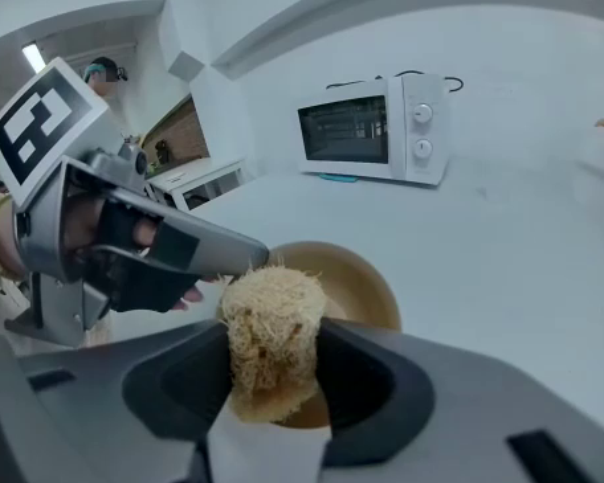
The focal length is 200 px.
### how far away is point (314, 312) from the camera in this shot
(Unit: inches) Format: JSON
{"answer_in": 3.8}

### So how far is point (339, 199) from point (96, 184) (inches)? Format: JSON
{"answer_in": 18.0}

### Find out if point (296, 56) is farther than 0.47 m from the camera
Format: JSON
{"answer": true}

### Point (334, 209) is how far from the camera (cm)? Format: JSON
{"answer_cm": 43.7}

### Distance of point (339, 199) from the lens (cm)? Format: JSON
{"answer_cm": 47.5}

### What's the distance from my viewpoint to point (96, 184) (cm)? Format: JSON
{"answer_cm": 6.7}

